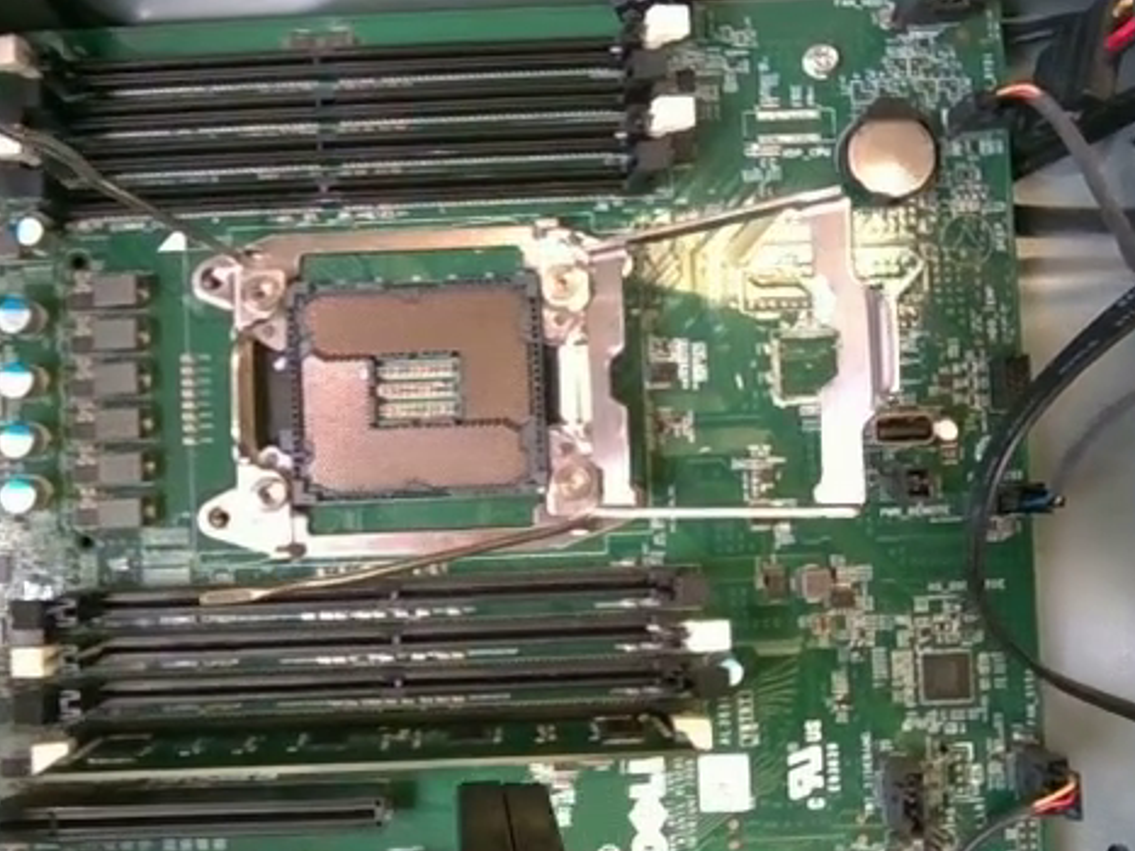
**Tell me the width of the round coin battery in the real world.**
Close to 0.9 inches.

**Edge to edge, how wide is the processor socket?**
About 2.3 inches, judging by the image.

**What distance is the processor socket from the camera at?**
That's 8.8 inches.

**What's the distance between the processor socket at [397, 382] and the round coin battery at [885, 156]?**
Roughly 5.0 inches.

